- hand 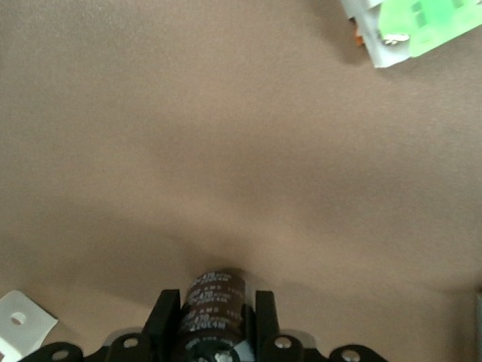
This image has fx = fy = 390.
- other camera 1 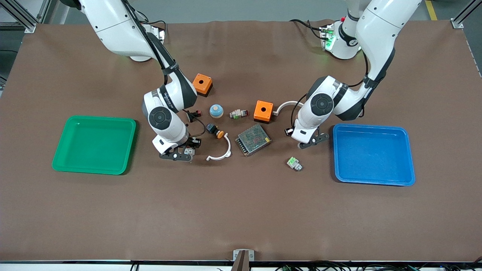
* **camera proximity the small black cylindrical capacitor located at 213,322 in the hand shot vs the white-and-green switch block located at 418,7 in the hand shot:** the white-and-green switch block
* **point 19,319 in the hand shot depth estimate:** 17 cm
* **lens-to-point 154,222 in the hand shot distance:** 17 cm
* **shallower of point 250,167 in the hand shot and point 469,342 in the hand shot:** point 250,167 in the hand shot
